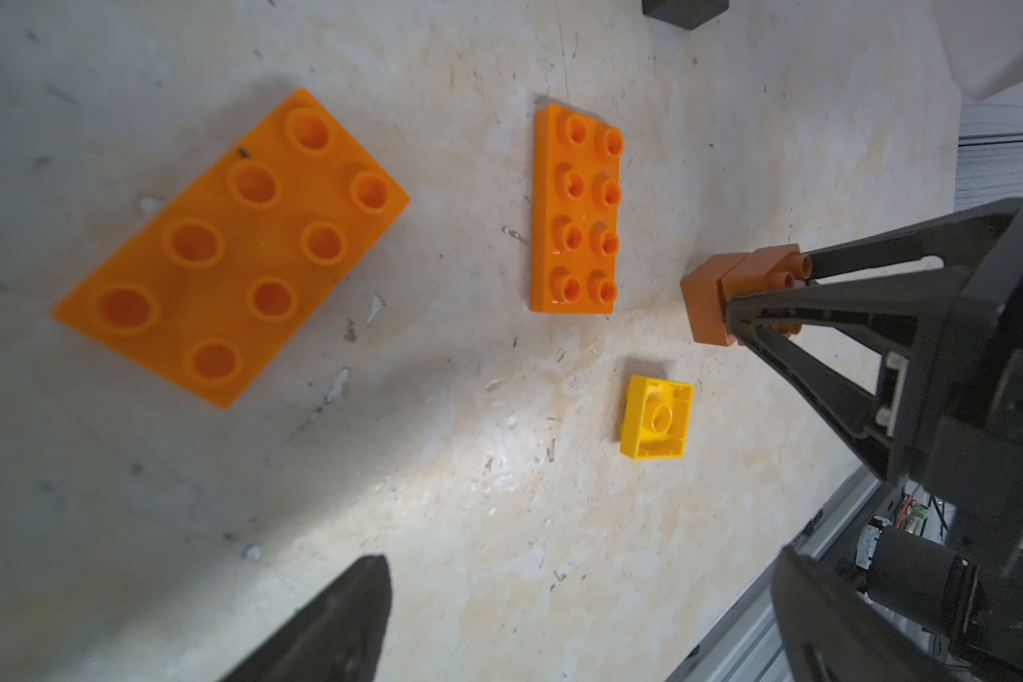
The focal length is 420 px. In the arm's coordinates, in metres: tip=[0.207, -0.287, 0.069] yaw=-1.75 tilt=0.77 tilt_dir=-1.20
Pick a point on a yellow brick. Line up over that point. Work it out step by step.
Yellow brick: pixel (658, 417)
Going straight down, the gripper lands at: (467, 482)
Gap right in the image ≈ 0.084 m
Gap up in the image ≈ 0.007 m
Image right, in the arm's axes = (cos(yaw), sin(yaw)) = (cos(-1.75), sin(-1.75)) = (-0.178, -0.984)
Image up, in the arm's axes = (-sin(yaw), cos(yaw)) = (0.984, -0.178)
Move = gap right × image right + gap up × image up = 0.084 × (-0.178, -0.984) + 0.007 × (0.984, -0.178) = (-0.008, -0.084) m
Goal = tip + move = (0.207, -0.287) + (-0.008, -0.084) = (0.199, -0.371) m
Distance to move = √((-0.008)² + (-0.084)²) = 0.084 m
Already lined up (within 0.02 m)? 0.084 ≥ 0.02, so no
